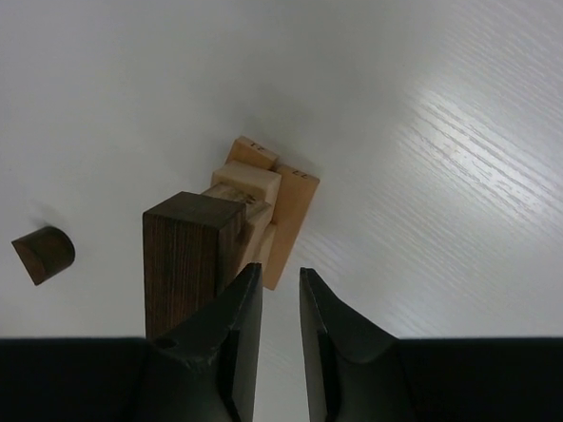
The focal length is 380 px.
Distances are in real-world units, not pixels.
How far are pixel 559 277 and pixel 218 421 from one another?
214 millimetres

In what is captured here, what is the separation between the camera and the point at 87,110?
240mm

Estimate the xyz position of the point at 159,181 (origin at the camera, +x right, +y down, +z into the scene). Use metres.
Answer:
(-0.079, -0.019, 0.244)

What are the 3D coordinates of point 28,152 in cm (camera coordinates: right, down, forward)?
(-17.8, -4.1, 26.2)

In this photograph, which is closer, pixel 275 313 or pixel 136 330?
pixel 275 313

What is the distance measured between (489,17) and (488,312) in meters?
0.158

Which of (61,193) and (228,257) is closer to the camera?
(228,257)

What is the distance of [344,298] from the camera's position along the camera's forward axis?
23.8 centimetres

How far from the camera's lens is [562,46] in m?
0.169

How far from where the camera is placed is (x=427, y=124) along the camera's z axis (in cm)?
19.4

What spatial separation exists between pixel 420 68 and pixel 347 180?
0.068 meters

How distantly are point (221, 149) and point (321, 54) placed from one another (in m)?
0.079

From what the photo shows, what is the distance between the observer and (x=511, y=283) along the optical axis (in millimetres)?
209

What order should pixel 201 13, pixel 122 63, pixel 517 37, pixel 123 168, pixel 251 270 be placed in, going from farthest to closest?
1. pixel 123 168
2. pixel 122 63
3. pixel 201 13
4. pixel 517 37
5. pixel 251 270

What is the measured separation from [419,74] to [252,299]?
5.74 inches

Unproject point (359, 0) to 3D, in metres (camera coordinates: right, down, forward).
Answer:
(0.038, -0.103, 0.184)

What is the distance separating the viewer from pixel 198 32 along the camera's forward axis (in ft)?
0.681

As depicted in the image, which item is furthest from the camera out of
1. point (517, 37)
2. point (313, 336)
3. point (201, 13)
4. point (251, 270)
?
point (201, 13)

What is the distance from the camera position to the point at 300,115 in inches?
8.21

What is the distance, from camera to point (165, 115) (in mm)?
228

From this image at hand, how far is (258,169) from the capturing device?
20.4 cm

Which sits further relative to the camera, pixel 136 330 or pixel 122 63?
pixel 136 330

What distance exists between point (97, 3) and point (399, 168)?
0.196 meters
